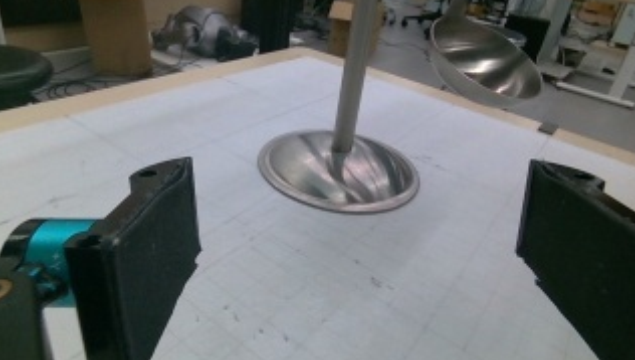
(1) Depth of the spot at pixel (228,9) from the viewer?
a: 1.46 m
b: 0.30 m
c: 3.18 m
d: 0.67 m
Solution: c
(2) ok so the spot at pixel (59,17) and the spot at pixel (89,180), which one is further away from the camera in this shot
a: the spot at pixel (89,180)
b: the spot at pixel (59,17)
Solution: b
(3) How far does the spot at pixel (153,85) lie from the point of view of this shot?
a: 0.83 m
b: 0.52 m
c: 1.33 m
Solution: b
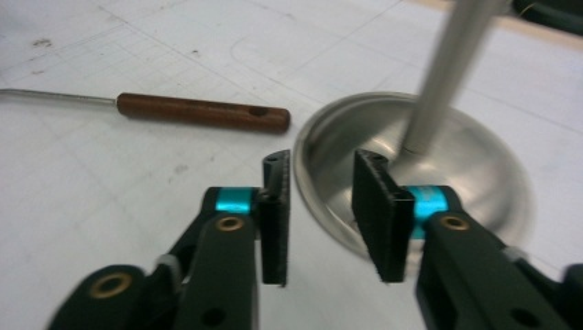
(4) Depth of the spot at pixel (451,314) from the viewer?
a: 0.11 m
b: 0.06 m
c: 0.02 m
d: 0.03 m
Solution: b
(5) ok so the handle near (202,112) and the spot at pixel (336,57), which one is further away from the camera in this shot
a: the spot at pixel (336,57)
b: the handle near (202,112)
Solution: a
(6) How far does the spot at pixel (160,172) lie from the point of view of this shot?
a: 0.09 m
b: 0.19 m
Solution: b
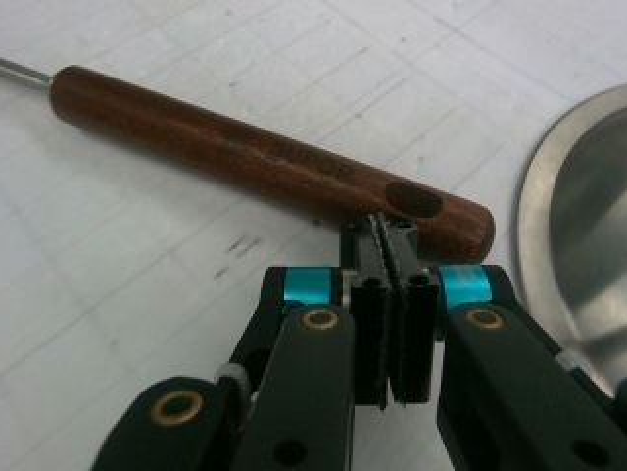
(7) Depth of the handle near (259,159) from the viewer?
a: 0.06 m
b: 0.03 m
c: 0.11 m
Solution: c
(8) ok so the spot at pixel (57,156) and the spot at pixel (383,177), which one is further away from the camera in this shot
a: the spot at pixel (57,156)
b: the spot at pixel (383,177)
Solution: a
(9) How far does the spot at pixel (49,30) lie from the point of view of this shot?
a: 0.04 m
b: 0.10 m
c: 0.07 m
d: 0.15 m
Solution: d
